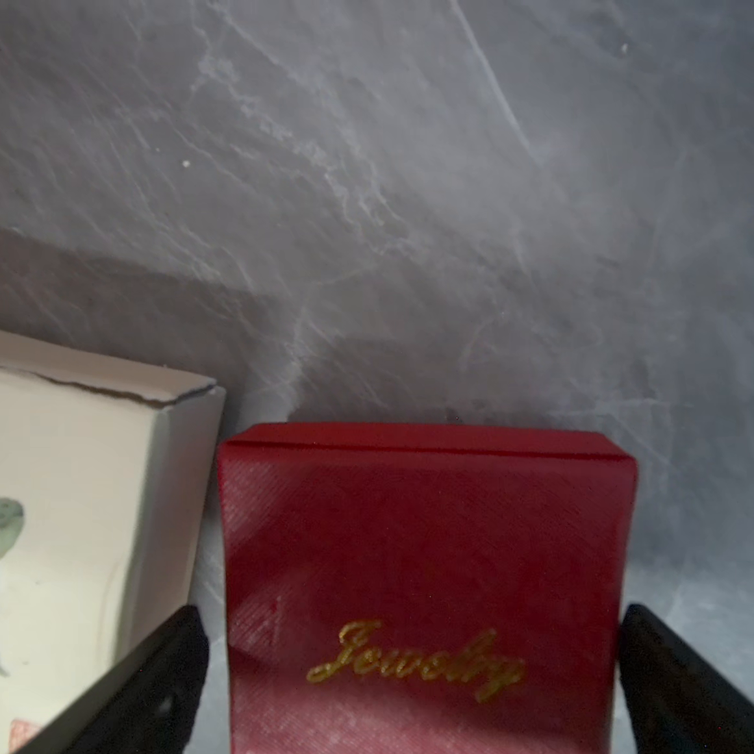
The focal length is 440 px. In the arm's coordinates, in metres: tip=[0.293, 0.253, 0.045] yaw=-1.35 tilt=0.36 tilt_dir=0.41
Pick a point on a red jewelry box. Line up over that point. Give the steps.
Red jewelry box: at (427, 547)
Where the gripper would land: (414, 629)
Gap right in the image ~ 0.004 m
Gap up in the image ~ 0.021 m
Image right, in the arm's axes = (cos(yaw), sin(yaw)) = (cos(-1.35), sin(-1.35)) = (0.219, -0.976)
Image up, in the arm's axes = (-sin(yaw), cos(yaw)) = (0.976, 0.219)
Move = gap right * image right + gap up * image up = 0.004 * (0.219, -0.976) + 0.021 * (0.976, 0.219) = (0.021, 0.001) m
New position = tip + move = (0.293, 0.253) + (0.021, 0.001) = (0.314, 0.254) m
Distance to move = sqrt(0.021**2 + 0.001**2) = 0.021 m
Lined up already (within 0.02 m)? 0.021 >= 0.02, so no
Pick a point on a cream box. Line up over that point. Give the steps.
Cream box: at (6, 464)
Where the gripper would land: (414, 629)
Gap right in the image ~ -0.085 m
Gap up in the image ~ 0.034 m
Image right, in the arm's axes = (cos(yaw), sin(yaw)) = (cos(-1.35), sin(-1.35)) = (0.219, -0.976)
Image up, in the arm's axes = (-sin(yaw), cos(yaw)) = (0.976, 0.219)
Move = gap right * image right + gap up * image up = -0.085 * (0.219, -0.976) + 0.034 * (0.976, 0.219) = (0.015, 0.090) m
New position = tip + move = (0.293, 0.253) + (0.015, 0.090) = (0.308, 0.343) m
Distance to move = sqrt(0.015**2 + 0.090**2) = 0.091 m
Lined up already (within 0.02 m)? 0.091 >= 0.02, so no
